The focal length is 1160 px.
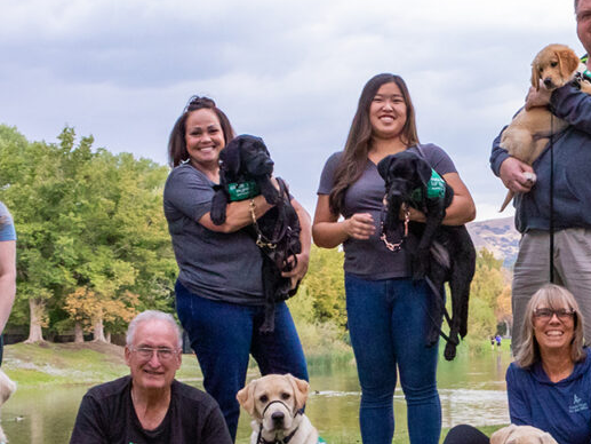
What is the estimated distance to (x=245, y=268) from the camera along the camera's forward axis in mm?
5310

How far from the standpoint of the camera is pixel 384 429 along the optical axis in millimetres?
5269

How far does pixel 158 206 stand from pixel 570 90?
3270 cm

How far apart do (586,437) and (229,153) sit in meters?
2.12

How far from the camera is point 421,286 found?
5.04m

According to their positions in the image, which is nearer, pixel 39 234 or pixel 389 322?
pixel 389 322

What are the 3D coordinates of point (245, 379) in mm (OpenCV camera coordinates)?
(-212, 721, 5488)

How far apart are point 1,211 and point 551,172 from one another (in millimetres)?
2368

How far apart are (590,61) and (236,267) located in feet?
6.00

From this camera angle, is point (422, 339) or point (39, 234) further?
point (39, 234)

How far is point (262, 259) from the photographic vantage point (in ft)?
17.5

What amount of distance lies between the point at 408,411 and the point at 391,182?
99 cm

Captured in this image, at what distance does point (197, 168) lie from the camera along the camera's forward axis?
5.50 m

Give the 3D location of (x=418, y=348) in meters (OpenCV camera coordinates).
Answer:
(0.53, 0.55, 5.04)

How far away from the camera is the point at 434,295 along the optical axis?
16.6 ft

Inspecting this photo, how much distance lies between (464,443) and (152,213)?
3290cm

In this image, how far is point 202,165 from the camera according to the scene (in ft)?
18.2

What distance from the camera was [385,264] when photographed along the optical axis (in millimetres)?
5067

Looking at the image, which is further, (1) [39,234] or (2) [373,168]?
(1) [39,234]

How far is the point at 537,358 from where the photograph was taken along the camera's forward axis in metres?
4.30

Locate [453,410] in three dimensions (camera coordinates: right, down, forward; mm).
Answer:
(2278, 2752, 16857)
